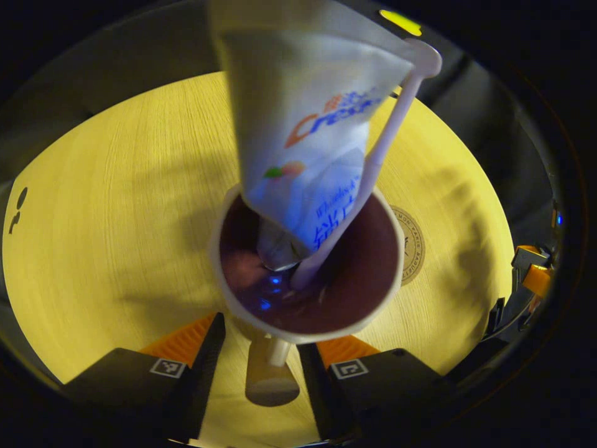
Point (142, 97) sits 19.8 centimeters from the camera.
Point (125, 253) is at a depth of 13.2 centimeters.
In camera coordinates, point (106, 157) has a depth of 15.4 centimeters.
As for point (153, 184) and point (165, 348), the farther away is point (153, 184).
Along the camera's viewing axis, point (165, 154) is 17.3 centimeters out.
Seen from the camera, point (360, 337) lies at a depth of 15.5 centimeters.
